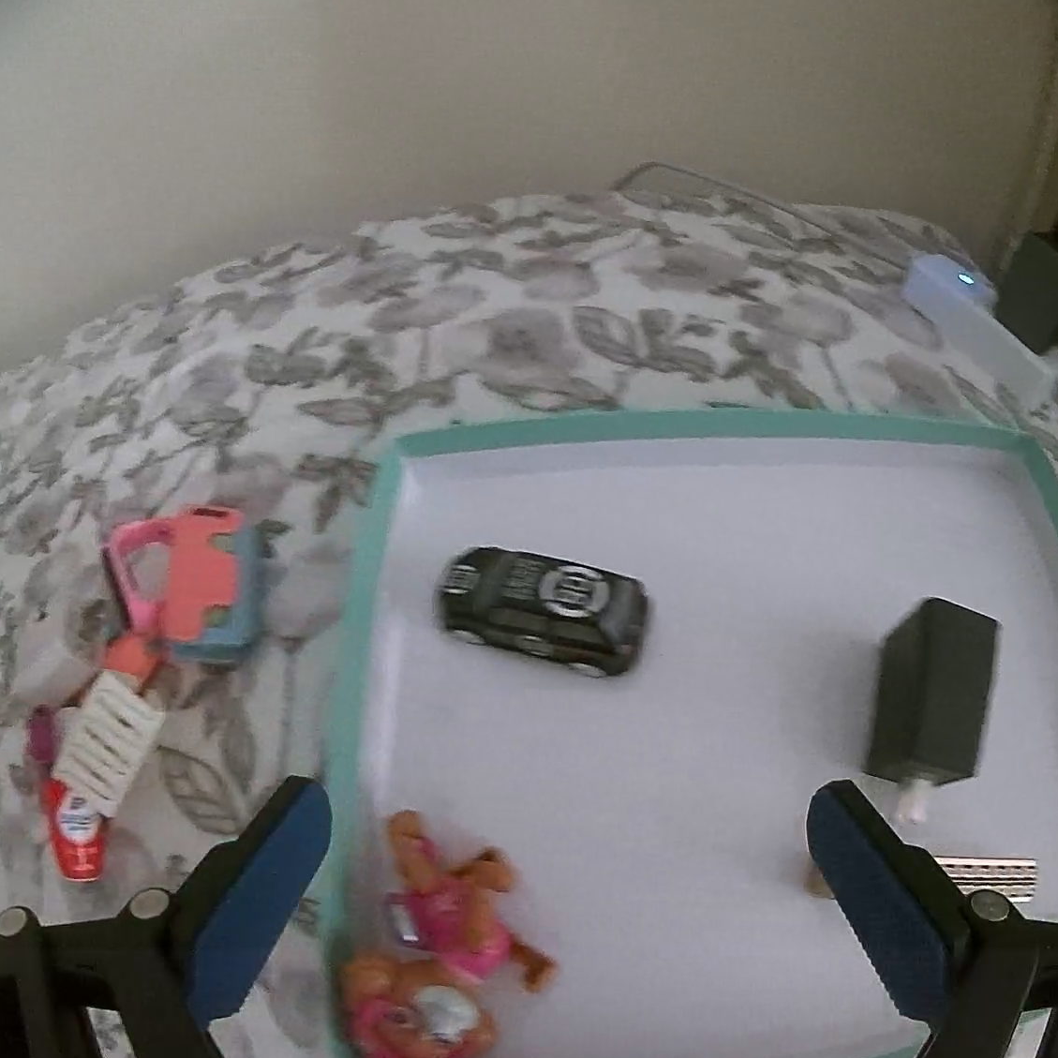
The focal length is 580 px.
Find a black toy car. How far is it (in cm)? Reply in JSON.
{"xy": [545, 614], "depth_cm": 17.7}
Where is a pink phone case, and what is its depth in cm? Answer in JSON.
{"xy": [180, 572], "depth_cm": 20.0}
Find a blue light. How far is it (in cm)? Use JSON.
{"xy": [953, 290], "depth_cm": 24.4}
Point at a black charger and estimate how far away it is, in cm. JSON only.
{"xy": [934, 703], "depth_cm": 13.9}
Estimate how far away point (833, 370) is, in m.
0.253
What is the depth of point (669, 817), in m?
0.172
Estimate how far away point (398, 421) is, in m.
0.260
